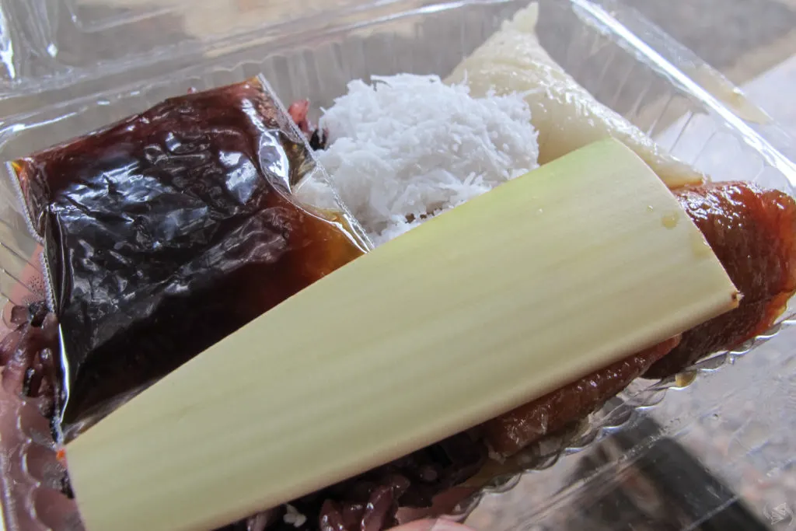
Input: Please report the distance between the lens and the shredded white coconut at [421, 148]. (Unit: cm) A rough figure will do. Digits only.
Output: 16
